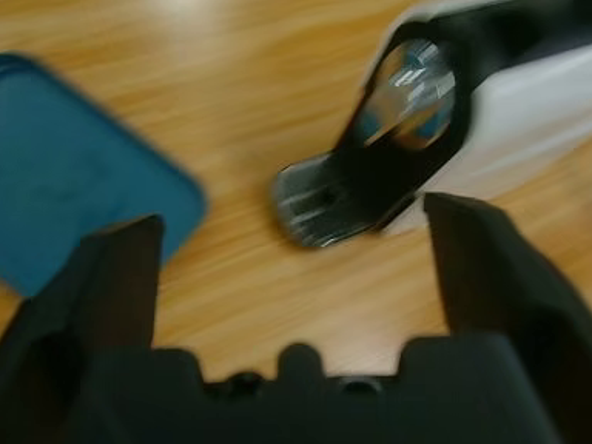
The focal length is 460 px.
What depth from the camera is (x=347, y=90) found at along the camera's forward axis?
510 millimetres

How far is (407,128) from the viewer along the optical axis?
12.20 inches

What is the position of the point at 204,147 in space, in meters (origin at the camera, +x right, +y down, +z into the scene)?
(-0.088, -0.071, 0.442)

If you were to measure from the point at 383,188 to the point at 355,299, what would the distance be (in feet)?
0.352

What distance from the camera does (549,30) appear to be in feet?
0.921

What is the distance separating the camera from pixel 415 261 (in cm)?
45.1

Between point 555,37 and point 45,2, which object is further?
point 45,2

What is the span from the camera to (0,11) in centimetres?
44.0

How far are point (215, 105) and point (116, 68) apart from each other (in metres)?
0.099

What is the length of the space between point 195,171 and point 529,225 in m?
0.358

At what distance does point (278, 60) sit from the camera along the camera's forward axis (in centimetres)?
50.1

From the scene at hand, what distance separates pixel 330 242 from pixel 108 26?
308mm

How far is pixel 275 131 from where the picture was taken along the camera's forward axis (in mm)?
467

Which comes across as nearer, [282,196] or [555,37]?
[555,37]

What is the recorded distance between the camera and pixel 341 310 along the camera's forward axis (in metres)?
0.413

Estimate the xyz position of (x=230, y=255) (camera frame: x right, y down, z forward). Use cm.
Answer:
(-5.9, 3.0, 40.9)

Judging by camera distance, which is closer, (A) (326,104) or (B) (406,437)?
(B) (406,437)

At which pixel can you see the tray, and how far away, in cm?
(33, 168), 39.3 cm
